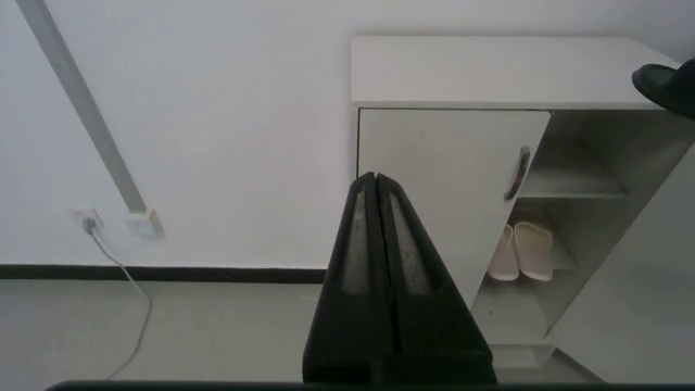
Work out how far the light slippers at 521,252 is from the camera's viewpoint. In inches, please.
35.3 in
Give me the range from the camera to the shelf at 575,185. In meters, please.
0.753 m
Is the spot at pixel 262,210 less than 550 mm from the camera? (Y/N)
N
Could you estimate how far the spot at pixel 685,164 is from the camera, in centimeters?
58.8 cm
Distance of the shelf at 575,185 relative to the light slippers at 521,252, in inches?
8.8 in
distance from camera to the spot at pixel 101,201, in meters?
1.069 m
